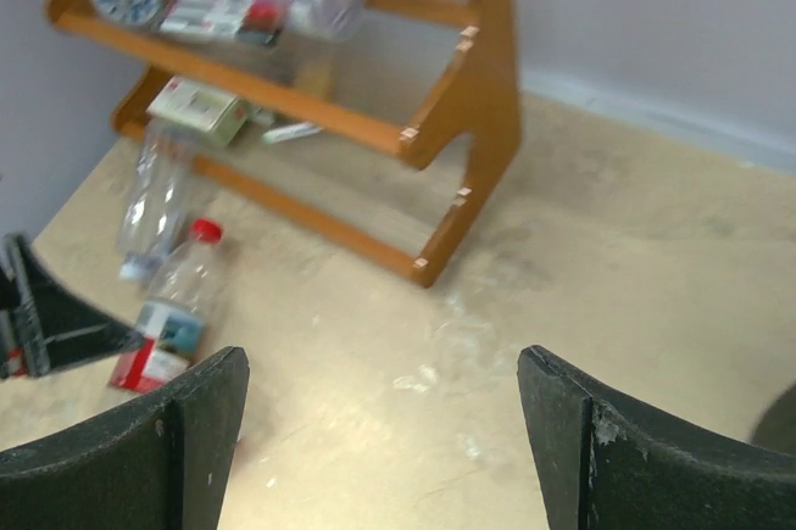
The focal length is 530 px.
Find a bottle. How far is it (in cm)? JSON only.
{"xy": [185, 286], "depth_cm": 58.6}
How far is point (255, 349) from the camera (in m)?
0.532
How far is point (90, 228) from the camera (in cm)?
66.4
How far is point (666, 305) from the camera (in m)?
0.440
